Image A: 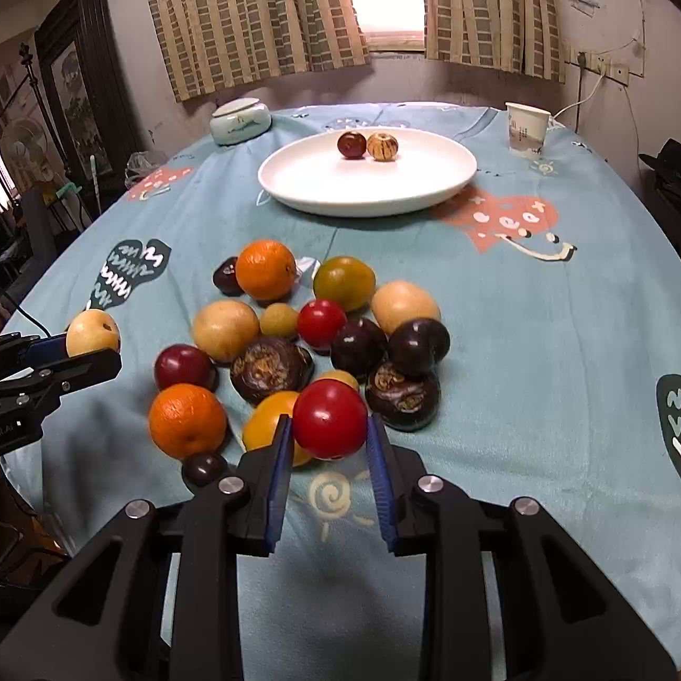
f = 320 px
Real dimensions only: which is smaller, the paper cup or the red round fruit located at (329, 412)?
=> the red round fruit
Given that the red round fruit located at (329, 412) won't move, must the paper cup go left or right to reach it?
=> left
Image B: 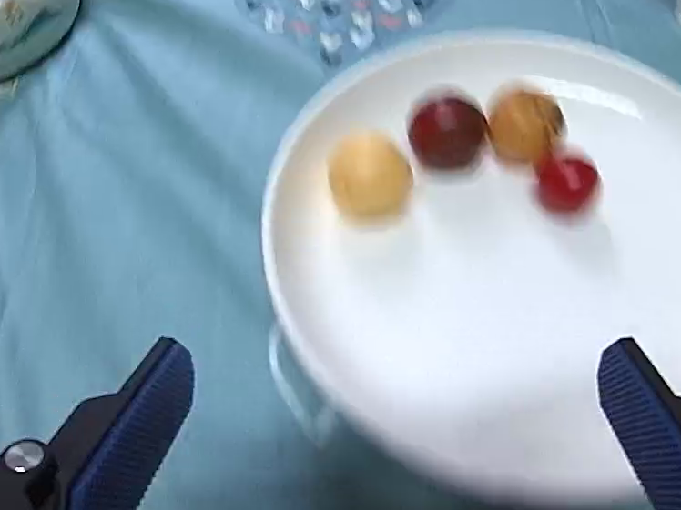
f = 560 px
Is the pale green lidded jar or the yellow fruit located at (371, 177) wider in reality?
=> the pale green lidded jar
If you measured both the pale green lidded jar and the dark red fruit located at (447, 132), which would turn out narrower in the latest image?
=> the dark red fruit
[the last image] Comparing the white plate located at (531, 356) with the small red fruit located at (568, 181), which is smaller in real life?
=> the small red fruit
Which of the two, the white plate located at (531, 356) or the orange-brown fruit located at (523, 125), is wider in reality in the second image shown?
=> the white plate
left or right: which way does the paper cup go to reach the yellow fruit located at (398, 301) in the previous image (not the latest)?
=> left
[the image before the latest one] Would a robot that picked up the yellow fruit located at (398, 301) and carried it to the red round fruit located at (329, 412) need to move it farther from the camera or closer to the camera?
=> closer
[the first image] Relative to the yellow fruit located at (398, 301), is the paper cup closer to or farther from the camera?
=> farther
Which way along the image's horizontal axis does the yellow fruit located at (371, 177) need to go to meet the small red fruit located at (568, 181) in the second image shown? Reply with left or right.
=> right
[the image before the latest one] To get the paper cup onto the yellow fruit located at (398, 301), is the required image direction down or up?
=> down
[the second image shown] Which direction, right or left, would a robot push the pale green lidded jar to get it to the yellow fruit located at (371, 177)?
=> right
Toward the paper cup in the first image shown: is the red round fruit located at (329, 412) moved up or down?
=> up
